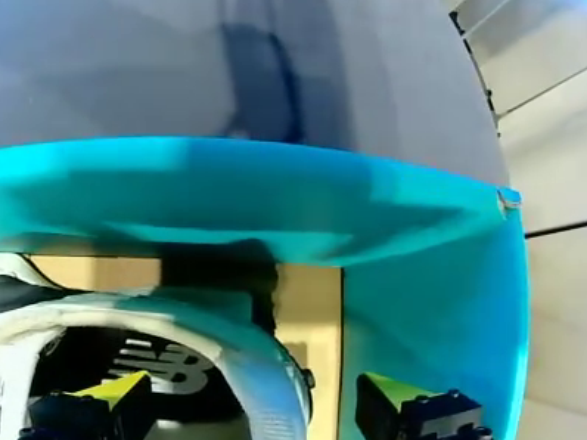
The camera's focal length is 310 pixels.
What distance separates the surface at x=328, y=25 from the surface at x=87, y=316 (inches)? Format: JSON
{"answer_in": 12.5}
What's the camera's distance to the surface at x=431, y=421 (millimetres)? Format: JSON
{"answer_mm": 59}
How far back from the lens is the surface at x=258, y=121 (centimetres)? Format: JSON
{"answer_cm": 22.4}
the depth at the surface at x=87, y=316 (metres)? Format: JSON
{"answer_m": 0.081}
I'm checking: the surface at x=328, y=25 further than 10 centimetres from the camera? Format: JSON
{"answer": true}
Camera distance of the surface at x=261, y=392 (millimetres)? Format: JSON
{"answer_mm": 72}
